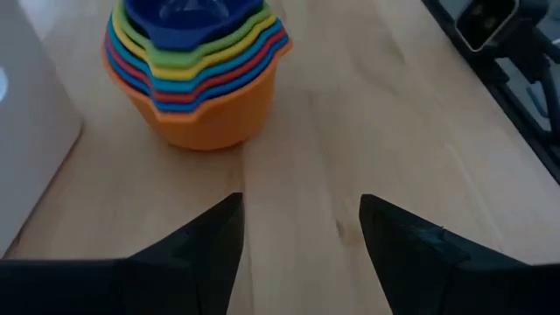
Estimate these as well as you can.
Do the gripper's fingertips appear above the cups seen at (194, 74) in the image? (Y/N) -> N.
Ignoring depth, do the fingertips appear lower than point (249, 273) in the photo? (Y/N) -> N.
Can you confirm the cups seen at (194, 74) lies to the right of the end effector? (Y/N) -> N
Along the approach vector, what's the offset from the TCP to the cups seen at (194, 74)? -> Approximately 2.7 centimetres.
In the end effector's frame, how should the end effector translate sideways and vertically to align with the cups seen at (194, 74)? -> 4.7 centimetres left, 4.9 centimetres up.
